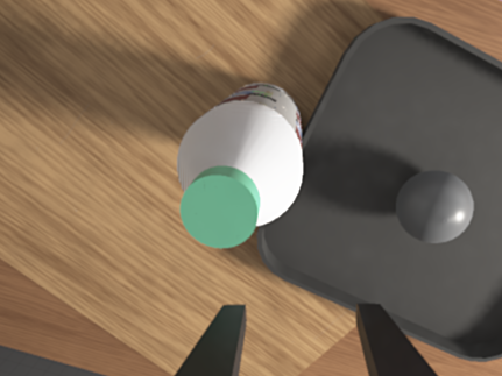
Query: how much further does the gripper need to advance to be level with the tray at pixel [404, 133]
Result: 9.0 inches
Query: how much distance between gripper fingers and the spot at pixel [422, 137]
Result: 9.9 inches
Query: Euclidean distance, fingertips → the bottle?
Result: 3.2 inches
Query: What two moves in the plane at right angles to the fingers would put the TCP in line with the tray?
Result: 3.5 inches right, 0.7 inches up
